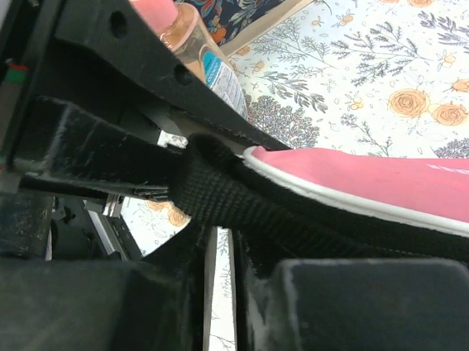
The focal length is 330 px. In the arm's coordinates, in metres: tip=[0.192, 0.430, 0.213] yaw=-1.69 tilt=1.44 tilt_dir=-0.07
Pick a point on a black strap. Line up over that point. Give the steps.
Black strap: at (229, 184)
Where the gripper would land: (220, 209)
Gap right in the image ~ 0.022 m
Gap up in the image ~ -0.017 m (as if seen from straight overhead; perspective puts the point's pixel above the landing spot)
Image right, in the arm's axes = (cos(yaw), sin(yaw)) = (cos(-1.69), sin(-1.69)) = (-0.119, -0.993)
Image up, in the arm's axes = (-sin(yaw), cos(yaw)) = (0.993, -0.119)
Move = gap right * image right + gap up * image up = 0.022 * (-0.119, -0.993) + (-0.017) * (0.993, -0.119) = (-0.019, -0.020) m
Goal = tip + move = (0.192, 0.430) + (-0.019, -0.020) = (0.173, 0.410) m
Length of the move = sqrt((-0.019)**2 + (-0.020)**2) = 0.028 m
Lined up to begin with (within 0.02 m)? 0.028 >= 0.02, so no
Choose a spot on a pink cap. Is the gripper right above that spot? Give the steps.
Pink cap: at (151, 3)
Where the gripper would land: (220, 209)
Gap right in the image ~ -0.050 m
Gap up in the image ~ 0.174 m
Image right, in the arm's axes = (cos(yaw), sin(yaw)) = (cos(-1.69), sin(-1.69)) = (-0.119, -0.993)
Image up, in the arm's axes = (-sin(yaw), cos(yaw)) = (0.993, -0.119)
Move = gap right * image right + gap up * image up = -0.050 * (-0.119, -0.993) + 0.174 * (0.993, -0.119) = (0.179, 0.029) m
Goal = tip + move = (0.192, 0.430) + (0.179, 0.029) = (0.371, 0.459) m
Length of the move = sqrt(0.179**2 + 0.029**2) = 0.181 m
Lined up (within 0.02 m)? 0.181 >= 0.02, so no
